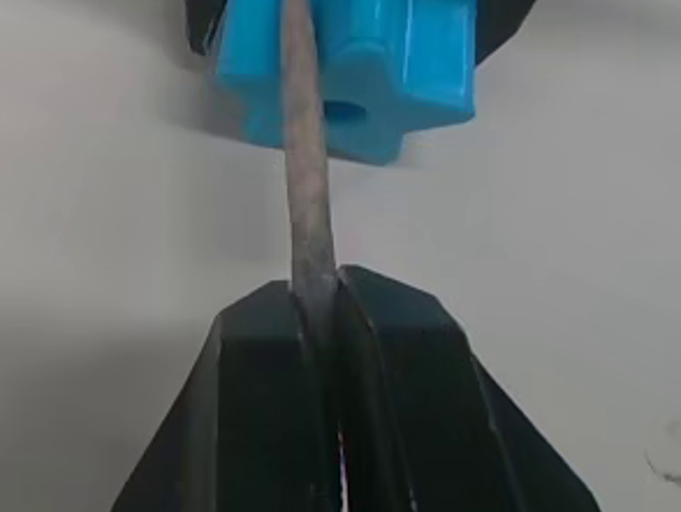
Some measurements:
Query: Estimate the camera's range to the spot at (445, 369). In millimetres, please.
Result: Somewhere near 74 mm.
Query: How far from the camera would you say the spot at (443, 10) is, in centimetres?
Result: 11.8 cm or so.
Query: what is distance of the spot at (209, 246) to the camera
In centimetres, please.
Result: The spot at (209, 246) sits about 12.4 cm away.
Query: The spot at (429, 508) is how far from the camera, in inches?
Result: 2.5 in, roughly.
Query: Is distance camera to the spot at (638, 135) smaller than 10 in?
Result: Yes.
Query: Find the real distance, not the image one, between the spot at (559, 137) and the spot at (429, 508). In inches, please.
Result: The distance is about 3.7 in.
